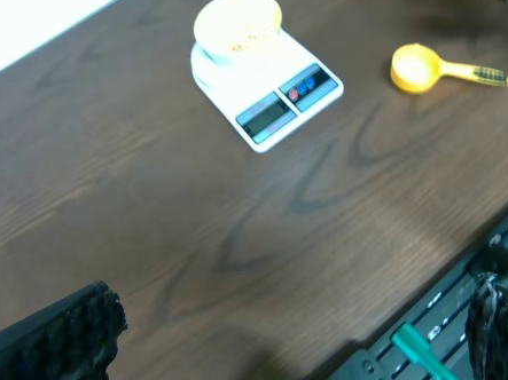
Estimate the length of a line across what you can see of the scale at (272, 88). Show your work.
Actual size ≈ 15.3 cm
Edge pixels: (219, 110), (299, 43)
Size in the image = sqrt((299 - 219)^2 + (110 - 43)^2) = 104 px
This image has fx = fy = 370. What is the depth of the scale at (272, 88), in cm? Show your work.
Distance from the camera = focal length * actual size / size in the image = 370 * 15.3 / 104 = 54.4 cm
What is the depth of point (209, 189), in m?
0.481
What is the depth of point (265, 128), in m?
0.490
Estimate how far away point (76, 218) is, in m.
0.493
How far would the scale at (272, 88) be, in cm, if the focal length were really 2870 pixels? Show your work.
Distance from the camera = focal length * actual size / size in the image = 2870 * 15.3 / 104 = 422.2 cm
